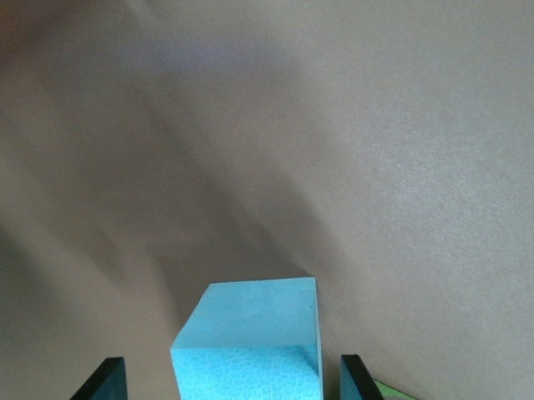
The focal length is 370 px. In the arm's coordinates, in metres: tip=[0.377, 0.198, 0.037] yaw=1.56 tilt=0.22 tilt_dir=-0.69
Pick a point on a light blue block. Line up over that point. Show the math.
Light blue block: pixel (252, 363)
Spot straight below the gripper: (234, 360)
Offset right in the image: about 0.011 m
Offset up in the image: about 0.014 m
Image right, in the arm's axes = (cos(yaw), sin(yaw)) = (cos(1.56), sin(1.56)) = (0.011, 1.000)
Image up, in the arm's axes = (-sin(yaw), cos(yaw)) = (-1.000, 0.011)
Move = offset right * image right + offset up * image up = 0.011 * (0.011, 1.000) + 0.014 * (-1.000, 0.011) = (-0.014, 0.011) m
Goal = tip + move = (0.377, 0.198) + (-0.014, 0.011) = (0.363, 0.209) m
Length of the move = sqrt((-0.014)^2 + 0.011^2) = 0.018 m
Lined up already (within 0.02 m)? 0.018 < 0.02, so yes
